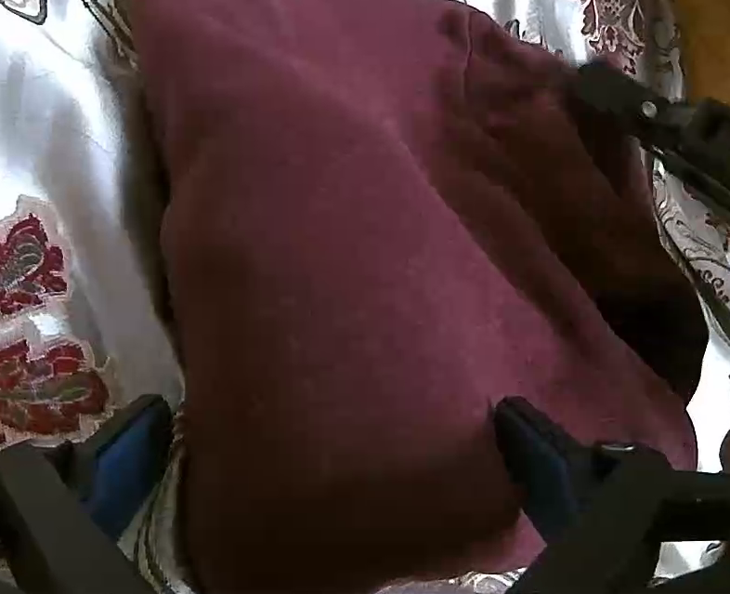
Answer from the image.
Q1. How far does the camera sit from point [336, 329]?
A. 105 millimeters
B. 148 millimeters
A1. B. 148 millimeters

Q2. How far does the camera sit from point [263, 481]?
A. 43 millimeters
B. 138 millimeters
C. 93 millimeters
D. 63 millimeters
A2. B. 138 millimeters

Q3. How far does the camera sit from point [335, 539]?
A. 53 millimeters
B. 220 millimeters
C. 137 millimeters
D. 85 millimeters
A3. C. 137 millimeters

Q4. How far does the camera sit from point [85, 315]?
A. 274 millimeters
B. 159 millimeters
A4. B. 159 millimeters

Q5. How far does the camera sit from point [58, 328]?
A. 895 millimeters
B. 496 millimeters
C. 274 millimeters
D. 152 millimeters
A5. D. 152 millimeters

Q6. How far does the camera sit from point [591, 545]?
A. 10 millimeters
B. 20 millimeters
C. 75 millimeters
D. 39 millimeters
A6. C. 75 millimeters

